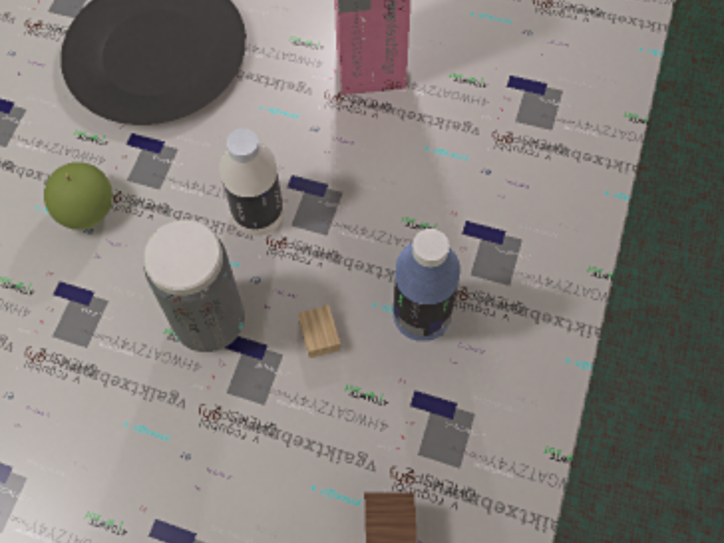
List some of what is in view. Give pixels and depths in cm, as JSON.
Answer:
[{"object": "bottle", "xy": [426, 287], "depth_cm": 82.6}, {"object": "jar", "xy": [193, 285], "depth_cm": 79.0}, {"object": "block", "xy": [319, 331], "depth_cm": 91.6}, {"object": "plate", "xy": [154, 48], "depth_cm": 108.0}]

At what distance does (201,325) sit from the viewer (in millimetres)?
857

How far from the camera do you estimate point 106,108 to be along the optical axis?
1.035m

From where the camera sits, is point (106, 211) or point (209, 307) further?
point (106, 211)

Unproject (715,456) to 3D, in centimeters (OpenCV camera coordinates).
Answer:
(56.8, 29.9, 159.9)

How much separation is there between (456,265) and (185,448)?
1.008ft

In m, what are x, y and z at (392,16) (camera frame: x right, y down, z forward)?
(0.030, -0.255, 0.942)

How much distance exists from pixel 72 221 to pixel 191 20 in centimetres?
30.5

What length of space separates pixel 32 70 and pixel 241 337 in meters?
0.427

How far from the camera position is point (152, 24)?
109.5 cm

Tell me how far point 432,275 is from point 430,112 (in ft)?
0.944

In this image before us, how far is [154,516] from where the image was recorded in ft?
2.822

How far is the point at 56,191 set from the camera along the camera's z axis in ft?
3.062

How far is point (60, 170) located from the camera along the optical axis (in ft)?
3.102

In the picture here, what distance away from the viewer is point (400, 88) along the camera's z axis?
3.458 ft

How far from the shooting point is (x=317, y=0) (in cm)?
111.1
